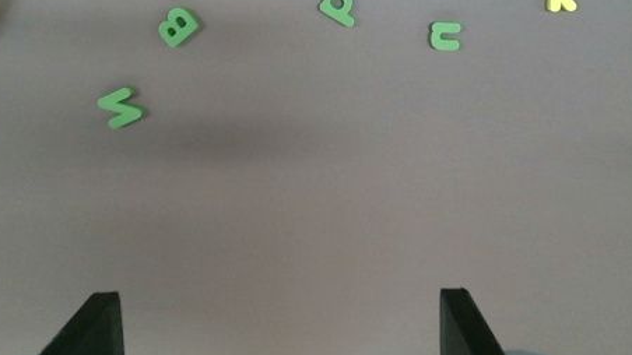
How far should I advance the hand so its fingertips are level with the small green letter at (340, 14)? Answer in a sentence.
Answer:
That'd be 11.9 in.
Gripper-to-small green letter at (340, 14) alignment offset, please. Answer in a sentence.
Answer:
Shift it 1.3 in to the right and 3.9 in up.
